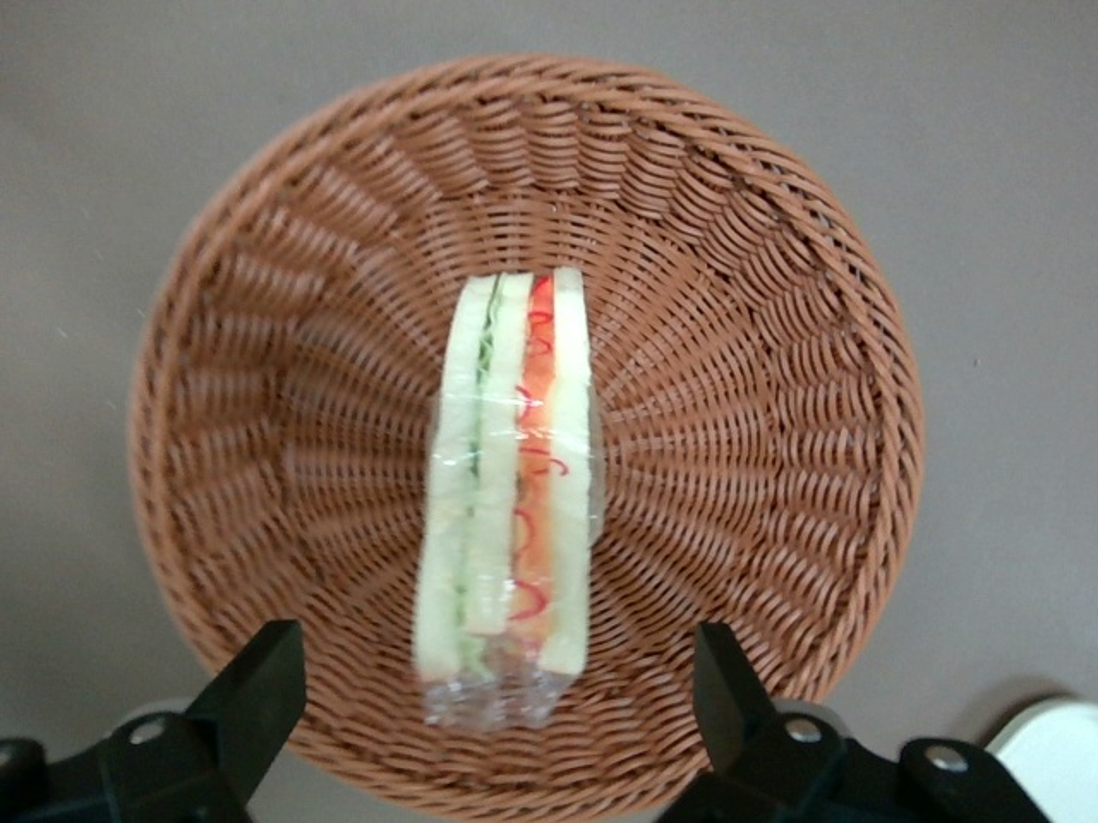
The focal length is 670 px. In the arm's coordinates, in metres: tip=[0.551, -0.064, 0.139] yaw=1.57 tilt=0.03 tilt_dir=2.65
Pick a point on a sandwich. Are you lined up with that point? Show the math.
Sandwich: at (512, 498)
Spot straight below the gripper: (508, 602)
Error right in the image ≈ 0.000 m
Error up in the image ≈ 0.023 m
Image right, in the arm's axes = (cos(yaw), sin(yaw)) = (cos(1.57), sin(1.57)) = (0.001, 1.000)
Image up, in the arm's axes = (-sin(yaw), cos(yaw)) = (-1.000, 0.001)
Move = error right × image right + error up × image up = 0.000 × (0.001, 1.000) + 0.023 × (-1.000, 0.001) = (-0.023, 0.000) m
New position = tip + move = (0.551, -0.064) + (-0.023, 0.000) = (0.528, -0.064) m
Length of the move = √((-0.023)² + 0.000²) = 0.023 m
Lined up (within 0.02 m)? 0.023 ≥ 0.02, so no
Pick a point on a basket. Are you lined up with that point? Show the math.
Basket: at (258, 395)
Spot straight below the gripper: (508, 602)
Error right in the image ≈ -0.109 m
Error up in the image ≈ 0.047 m
Image right, in the arm's axes = (cos(yaw), sin(yaw)) = (cos(1.57), sin(1.57)) = (0.001, 1.000)
Image up, in the arm's axes = (-sin(yaw), cos(yaw)) = (-1.000, 0.001)
Move = error right × image right + error up × image up = -0.109 × (0.001, 1.000) + 0.047 × (-1.000, 0.001) = (-0.047, -0.109) m
New position = tip + move = (0.551, -0.064) + (-0.047, -0.109) = (0.504, -0.173) m
Length of the move = √((-0.047)² + (-0.109)²) = 0.119 m
Lined up (within 0.02 m)? 0.119 ≥ 0.02, so no
